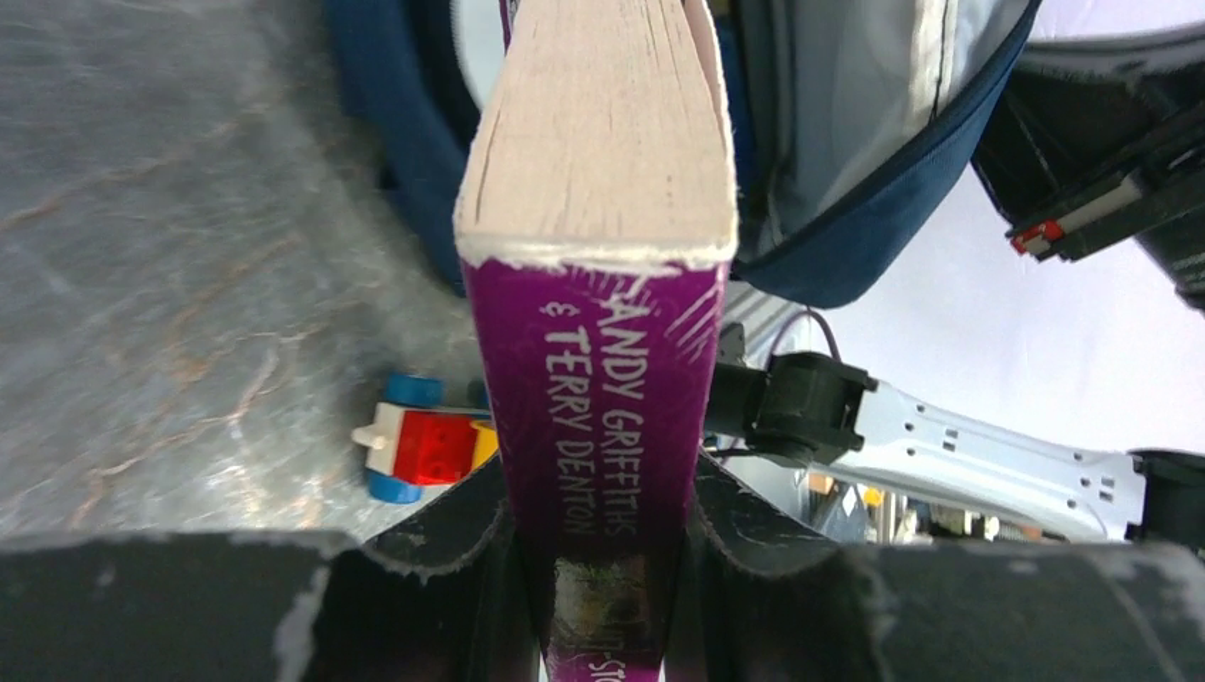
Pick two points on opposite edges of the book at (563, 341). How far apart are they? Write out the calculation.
Real span ~ 2.4 cm
Endpoints: (481, 341), (715, 341)
Span in the image = 715 - 481 = 234 px
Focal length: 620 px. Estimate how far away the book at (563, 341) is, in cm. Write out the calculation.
Depth = focal length * real span / span in the image = 620 * 2.4 / 234 = 6.4 cm
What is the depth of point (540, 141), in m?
0.063
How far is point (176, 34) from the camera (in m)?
0.221
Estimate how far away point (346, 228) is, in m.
0.282
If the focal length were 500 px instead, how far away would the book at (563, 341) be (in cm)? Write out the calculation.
Depth = focal length * real span / span in the image = 500 * 2.4 / 234 = 5.1 cm
